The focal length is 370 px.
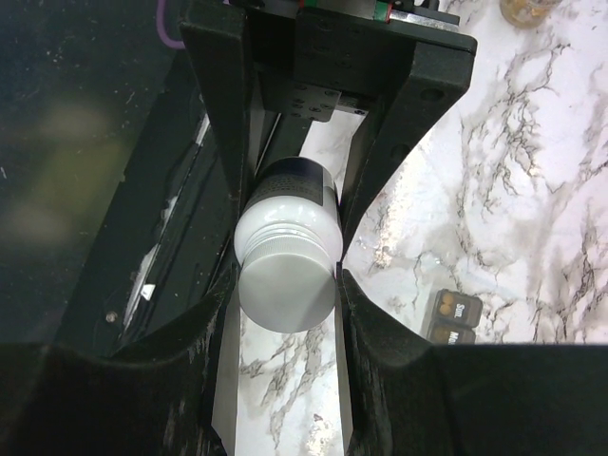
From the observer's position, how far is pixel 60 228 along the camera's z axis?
0.373 metres

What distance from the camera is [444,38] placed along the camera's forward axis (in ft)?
0.391

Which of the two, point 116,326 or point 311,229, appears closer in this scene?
point 311,229

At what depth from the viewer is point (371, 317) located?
9.5cm

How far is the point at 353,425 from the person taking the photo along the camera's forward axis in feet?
0.286

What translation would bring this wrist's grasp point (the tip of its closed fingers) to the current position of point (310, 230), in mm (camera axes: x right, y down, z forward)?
(8, -19, 7)

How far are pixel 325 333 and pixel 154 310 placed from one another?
0.169 m

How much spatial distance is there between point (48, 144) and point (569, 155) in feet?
1.745

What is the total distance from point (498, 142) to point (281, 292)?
327mm

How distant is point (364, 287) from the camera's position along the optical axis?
36.2 cm

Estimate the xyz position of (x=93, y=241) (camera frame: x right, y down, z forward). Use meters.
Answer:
(-0.213, 0.012, 0.371)

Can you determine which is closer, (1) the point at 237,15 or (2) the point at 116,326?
(1) the point at 237,15

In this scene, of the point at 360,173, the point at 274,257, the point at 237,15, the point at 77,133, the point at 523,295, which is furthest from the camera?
the point at 77,133

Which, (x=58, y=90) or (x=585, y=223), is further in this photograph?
(x=58, y=90)

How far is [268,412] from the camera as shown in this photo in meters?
0.352

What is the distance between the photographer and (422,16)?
0.409 ft

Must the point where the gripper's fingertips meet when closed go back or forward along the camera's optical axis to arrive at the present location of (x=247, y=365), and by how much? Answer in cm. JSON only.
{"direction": "forward", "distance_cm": 20.8}

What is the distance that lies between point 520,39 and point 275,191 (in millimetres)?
369

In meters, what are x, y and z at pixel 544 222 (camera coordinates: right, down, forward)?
(0.235, -0.007, 0.364)

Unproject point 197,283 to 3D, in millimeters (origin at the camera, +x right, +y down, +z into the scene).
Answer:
(-108, 53, 368)

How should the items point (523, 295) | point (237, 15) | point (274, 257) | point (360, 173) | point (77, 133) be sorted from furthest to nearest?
point (77, 133) → point (523, 295) → point (360, 173) → point (274, 257) → point (237, 15)

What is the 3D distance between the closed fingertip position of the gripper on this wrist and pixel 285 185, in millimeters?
47

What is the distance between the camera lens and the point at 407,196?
0.370 m

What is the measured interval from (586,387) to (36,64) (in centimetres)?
51.3

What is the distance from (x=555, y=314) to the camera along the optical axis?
355mm

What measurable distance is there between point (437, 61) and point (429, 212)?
26.3 cm

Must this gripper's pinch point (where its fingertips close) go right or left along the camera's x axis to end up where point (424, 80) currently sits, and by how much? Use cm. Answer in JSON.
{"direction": "right", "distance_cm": 4.4}
